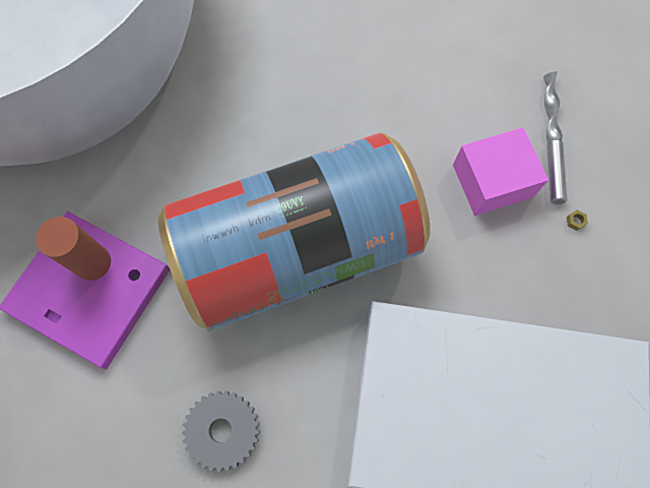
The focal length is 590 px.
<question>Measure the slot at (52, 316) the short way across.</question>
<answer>0.005 meters</answer>
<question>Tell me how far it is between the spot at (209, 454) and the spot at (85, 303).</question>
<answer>0.103 meters</answer>
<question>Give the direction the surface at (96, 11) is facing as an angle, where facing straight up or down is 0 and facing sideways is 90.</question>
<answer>0°</answer>
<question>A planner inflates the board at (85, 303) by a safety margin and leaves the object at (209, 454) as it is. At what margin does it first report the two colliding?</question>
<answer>0.051 meters</answer>
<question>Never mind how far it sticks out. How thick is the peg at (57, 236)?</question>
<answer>0.020 meters</answer>
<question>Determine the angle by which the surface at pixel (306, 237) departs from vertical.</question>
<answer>62°</answer>
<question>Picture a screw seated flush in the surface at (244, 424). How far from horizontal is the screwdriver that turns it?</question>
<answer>90°</answer>
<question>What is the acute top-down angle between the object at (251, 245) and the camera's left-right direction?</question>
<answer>21°</answer>
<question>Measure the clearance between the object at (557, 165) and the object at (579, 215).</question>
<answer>0.007 meters</answer>
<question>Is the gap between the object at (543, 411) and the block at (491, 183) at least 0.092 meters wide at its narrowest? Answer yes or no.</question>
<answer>no</answer>
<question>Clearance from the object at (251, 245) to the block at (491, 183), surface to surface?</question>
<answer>0.040 meters</answer>
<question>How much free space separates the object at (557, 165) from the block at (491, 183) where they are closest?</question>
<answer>0.008 meters</answer>
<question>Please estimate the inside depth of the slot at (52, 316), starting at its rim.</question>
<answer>0.004 meters</answer>
